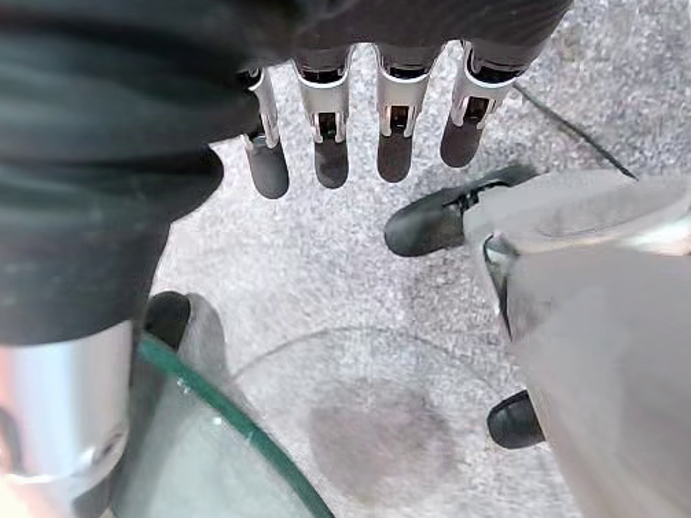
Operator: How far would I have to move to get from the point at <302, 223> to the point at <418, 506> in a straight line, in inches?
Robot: Estimated: 18.5 in.
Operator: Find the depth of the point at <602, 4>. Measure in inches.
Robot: Approximately 19.3 in.
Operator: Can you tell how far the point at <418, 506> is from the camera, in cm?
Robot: Depth: 66.3 cm.
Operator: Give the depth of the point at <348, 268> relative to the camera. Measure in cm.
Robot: It's about 61.1 cm away.
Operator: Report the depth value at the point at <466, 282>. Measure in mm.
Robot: It's 577 mm away.
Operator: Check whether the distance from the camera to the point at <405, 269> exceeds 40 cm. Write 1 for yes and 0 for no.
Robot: 1
